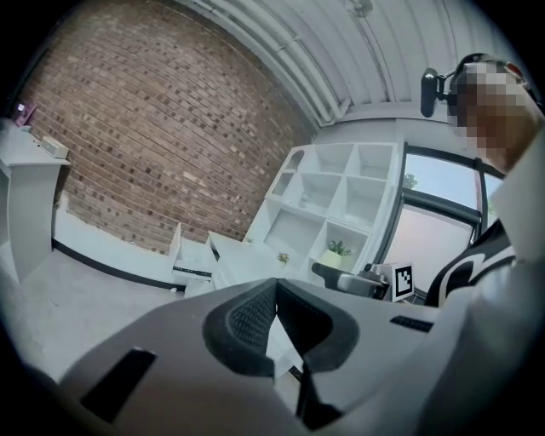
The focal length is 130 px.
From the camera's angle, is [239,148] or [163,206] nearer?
[163,206]

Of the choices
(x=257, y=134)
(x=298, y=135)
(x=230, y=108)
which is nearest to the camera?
(x=230, y=108)

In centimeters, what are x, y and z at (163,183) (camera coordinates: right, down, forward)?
(-87.0, -26.8, 80.4)

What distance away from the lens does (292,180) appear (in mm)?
1102

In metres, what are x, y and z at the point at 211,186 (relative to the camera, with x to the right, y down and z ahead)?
(-0.557, -0.282, 1.058)

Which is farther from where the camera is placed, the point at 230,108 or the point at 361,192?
the point at 230,108

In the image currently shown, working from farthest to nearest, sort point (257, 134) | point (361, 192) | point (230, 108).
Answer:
point (257, 134) → point (230, 108) → point (361, 192)

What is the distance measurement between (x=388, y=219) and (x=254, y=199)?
1257mm

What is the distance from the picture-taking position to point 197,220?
41.72 inches

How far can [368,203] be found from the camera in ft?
2.751

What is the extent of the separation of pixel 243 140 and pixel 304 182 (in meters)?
0.702

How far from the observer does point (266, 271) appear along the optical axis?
33.48 inches

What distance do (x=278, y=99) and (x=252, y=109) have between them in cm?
38.9

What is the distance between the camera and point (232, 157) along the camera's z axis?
3.598 ft

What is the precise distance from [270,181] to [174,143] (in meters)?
1.002

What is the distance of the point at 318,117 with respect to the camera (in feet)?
4.460

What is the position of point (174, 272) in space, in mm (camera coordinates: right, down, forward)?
(-578, 319, 599)

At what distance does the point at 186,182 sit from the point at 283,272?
108.0 cm

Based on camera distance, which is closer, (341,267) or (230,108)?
(341,267)

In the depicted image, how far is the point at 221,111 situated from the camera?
89.3cm

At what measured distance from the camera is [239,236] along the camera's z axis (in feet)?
4.536

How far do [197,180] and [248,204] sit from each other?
55.9cm

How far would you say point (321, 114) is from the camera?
1267mm
